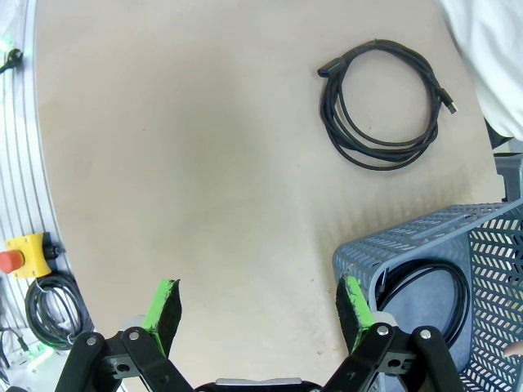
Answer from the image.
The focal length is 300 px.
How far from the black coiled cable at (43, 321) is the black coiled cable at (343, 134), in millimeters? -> 592 mm
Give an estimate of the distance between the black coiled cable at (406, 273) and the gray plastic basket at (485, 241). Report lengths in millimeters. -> 122 mm
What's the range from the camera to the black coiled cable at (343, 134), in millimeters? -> 313 mm
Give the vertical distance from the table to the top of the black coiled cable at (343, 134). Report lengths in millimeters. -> 28 mm
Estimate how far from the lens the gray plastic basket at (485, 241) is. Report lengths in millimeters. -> 299 mm
